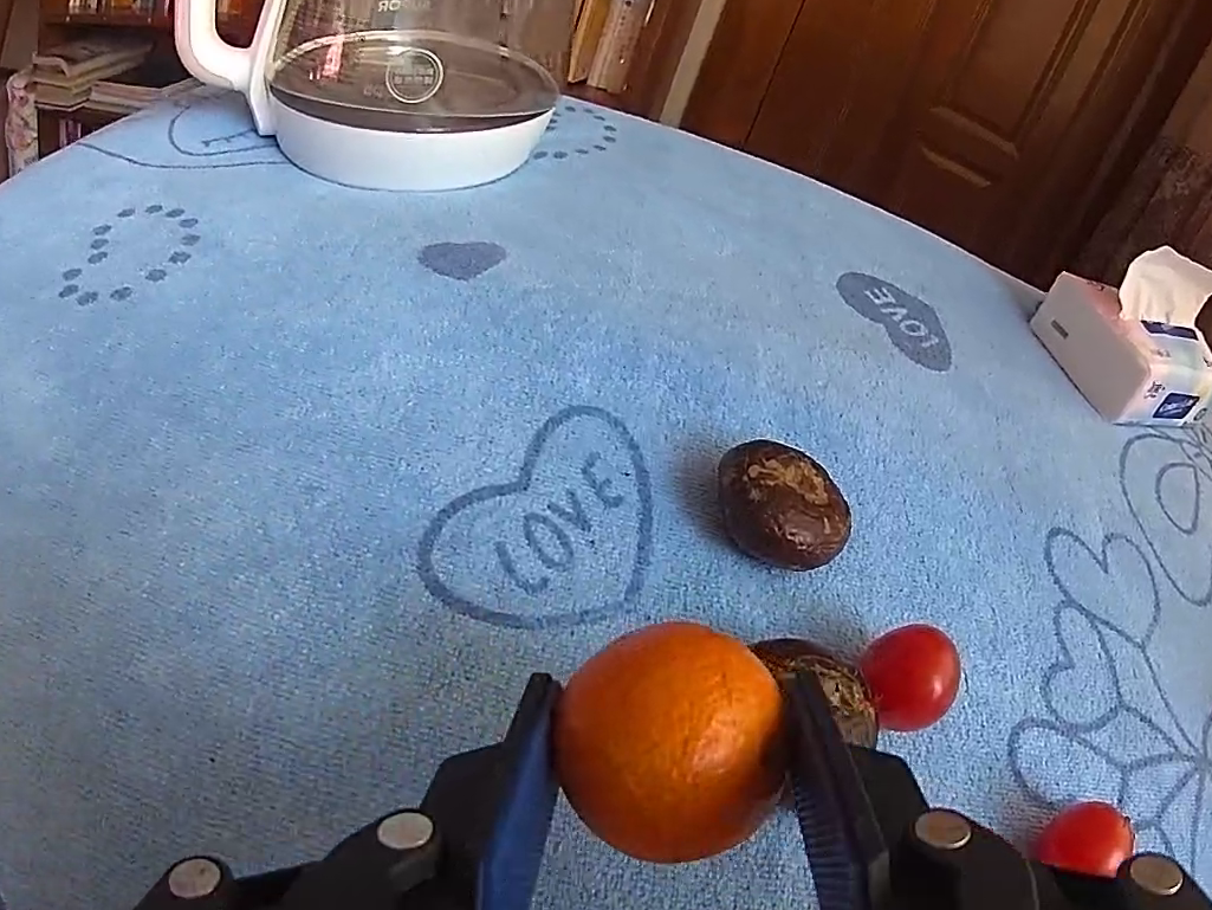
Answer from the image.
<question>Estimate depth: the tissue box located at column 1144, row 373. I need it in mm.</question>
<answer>340 mm</answer>
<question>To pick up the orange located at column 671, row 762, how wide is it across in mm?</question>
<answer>33 mm</answer>
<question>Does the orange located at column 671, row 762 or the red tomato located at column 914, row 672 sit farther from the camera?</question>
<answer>the red tomato</answer>
